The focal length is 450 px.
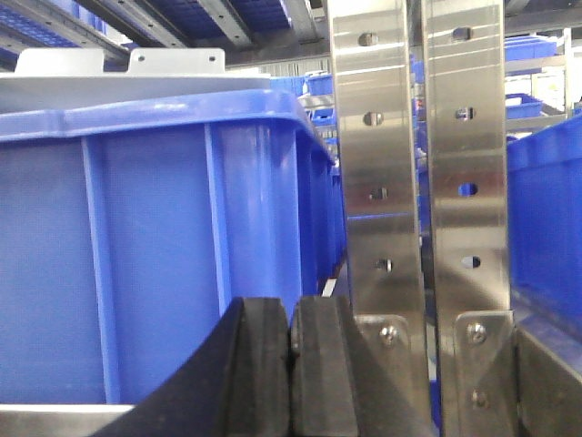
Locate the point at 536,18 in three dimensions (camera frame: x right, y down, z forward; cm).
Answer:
(51.5, -36.0, 91.3)

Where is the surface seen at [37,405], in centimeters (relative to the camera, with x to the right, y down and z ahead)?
(-13.9, 11.9, 25.7)

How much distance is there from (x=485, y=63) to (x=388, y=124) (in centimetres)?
6.7

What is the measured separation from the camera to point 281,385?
3.08 inches

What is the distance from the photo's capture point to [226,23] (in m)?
0.879

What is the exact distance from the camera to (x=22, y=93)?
251mm

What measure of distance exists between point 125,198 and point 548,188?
34.0 cm

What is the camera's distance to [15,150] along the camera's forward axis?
0.823ft

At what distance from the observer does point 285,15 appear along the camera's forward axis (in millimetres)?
926

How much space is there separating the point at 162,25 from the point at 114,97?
2.323 feet

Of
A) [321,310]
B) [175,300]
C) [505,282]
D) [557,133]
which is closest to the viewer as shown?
[321,310]

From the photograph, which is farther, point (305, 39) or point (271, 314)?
point (305, 39)

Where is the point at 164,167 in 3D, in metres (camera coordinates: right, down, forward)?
(-0.064, -0.016, 0.244)

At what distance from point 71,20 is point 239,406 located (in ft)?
3.218

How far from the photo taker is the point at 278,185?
256 mm

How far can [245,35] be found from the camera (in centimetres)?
93.2

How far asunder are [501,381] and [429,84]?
20.2cm

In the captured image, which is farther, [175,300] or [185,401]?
[175,300]

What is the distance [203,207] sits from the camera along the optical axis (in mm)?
242

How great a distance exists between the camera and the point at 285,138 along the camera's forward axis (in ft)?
0.832

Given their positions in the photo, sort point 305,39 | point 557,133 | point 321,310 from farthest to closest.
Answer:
point 305,39
point 557,133
point 321,310

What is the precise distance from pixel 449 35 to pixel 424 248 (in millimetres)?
136

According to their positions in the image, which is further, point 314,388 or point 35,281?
point 35,281
